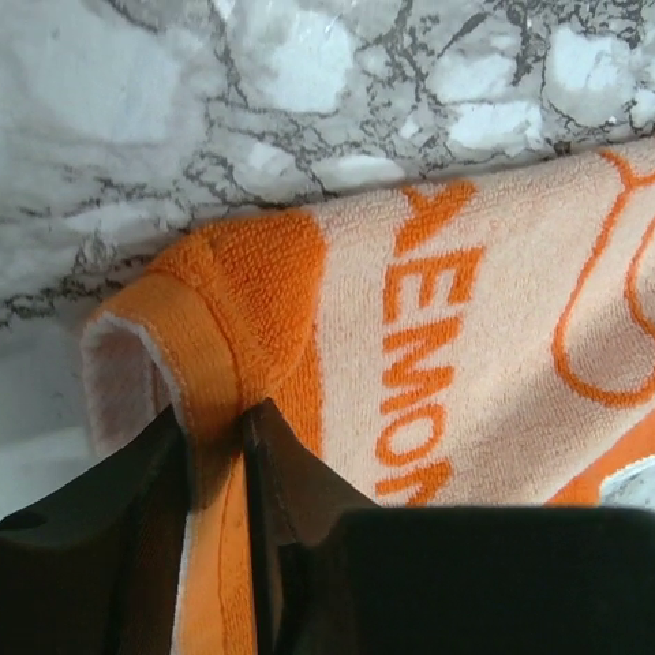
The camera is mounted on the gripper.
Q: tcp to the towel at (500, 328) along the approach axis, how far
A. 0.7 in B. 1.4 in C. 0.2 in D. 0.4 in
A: B
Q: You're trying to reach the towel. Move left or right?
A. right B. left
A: A
